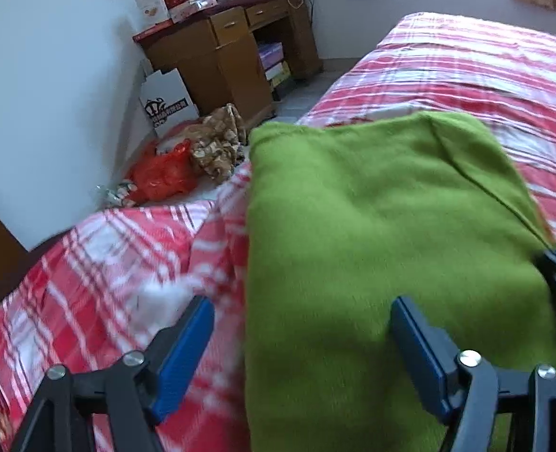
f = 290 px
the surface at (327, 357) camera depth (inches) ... 4
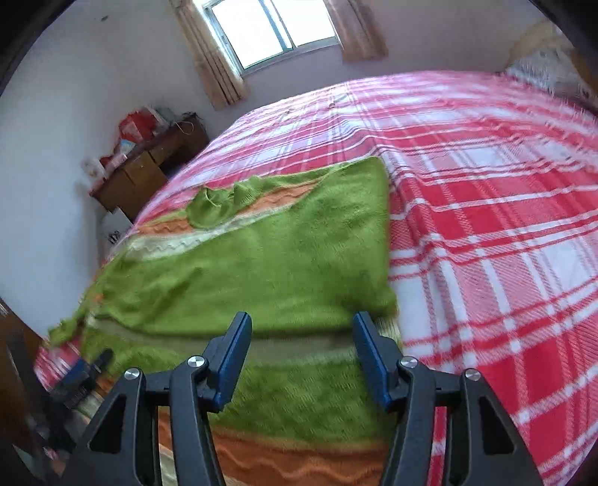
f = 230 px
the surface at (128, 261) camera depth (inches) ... 11
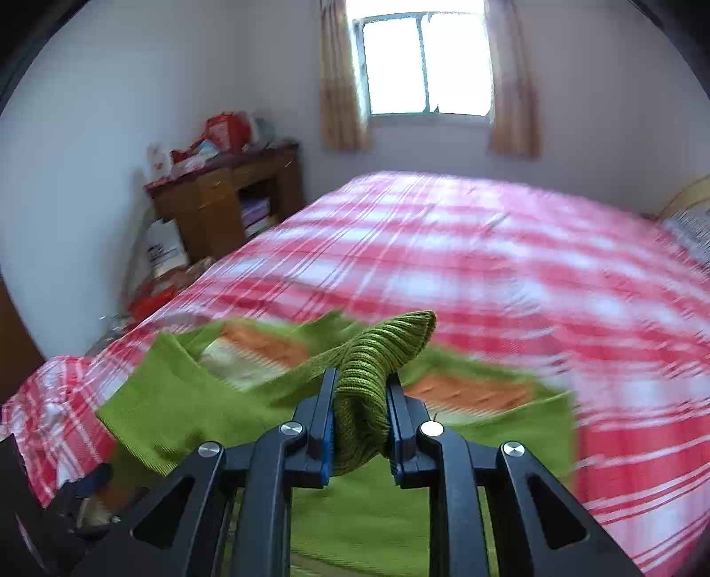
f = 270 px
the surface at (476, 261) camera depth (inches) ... 16
